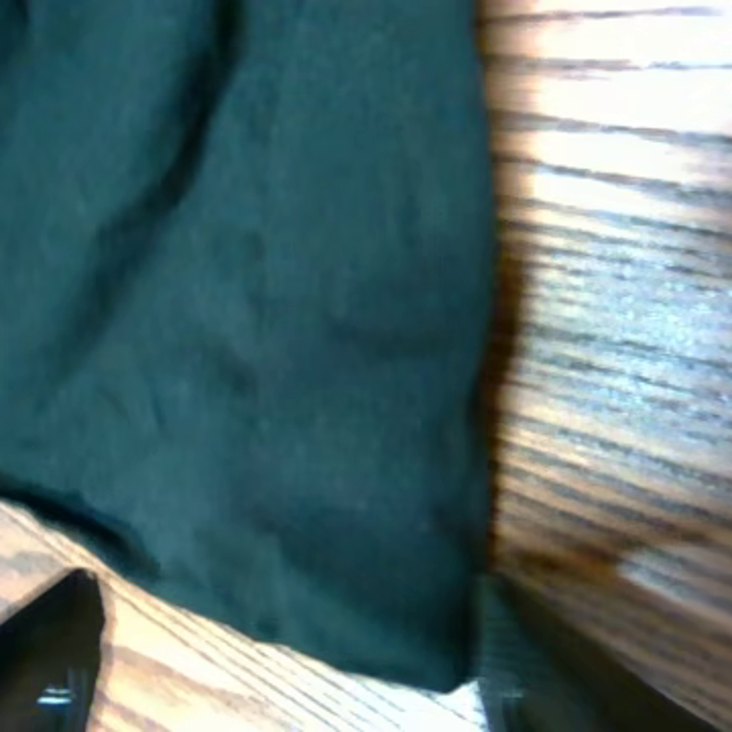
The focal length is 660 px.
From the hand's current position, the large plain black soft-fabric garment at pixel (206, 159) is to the left.
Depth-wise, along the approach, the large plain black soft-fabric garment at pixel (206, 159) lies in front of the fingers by 4.7cm.
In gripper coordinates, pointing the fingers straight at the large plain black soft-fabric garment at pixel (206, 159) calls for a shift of 1.4cm left and 5.6cm up.
